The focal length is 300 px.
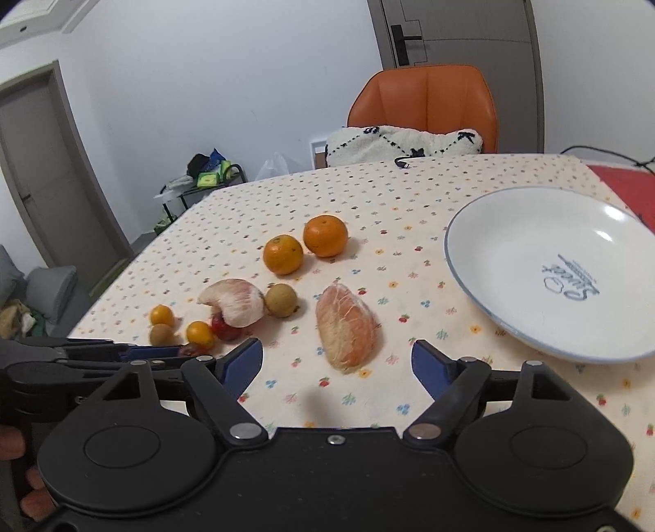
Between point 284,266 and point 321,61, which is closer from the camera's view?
point 284,266

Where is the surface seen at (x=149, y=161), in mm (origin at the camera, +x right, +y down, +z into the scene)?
(-1491, -867, 1997)

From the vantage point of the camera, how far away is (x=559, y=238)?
0.753ft

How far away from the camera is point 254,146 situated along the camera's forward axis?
1802 millimetres

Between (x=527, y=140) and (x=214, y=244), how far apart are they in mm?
1786

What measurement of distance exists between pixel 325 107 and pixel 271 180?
126.9 centimetres

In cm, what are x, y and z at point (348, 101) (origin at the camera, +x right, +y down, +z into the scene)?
(7.2, -95.2, 153.3)

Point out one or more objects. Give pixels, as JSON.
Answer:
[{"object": "plate", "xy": [614, 223]}]

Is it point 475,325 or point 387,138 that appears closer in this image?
point 475,325

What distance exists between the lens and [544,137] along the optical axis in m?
1.337

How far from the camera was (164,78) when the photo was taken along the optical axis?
155.7 centimetres

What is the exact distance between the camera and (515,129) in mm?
1391

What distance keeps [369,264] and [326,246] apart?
44 millimetres

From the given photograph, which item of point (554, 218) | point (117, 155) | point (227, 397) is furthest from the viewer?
point (117, 155)

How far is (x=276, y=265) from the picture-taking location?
0.926 ft

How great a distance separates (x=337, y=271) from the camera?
0.282 metres

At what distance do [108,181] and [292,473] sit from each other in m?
3.034

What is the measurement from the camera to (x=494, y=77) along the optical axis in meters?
1.240
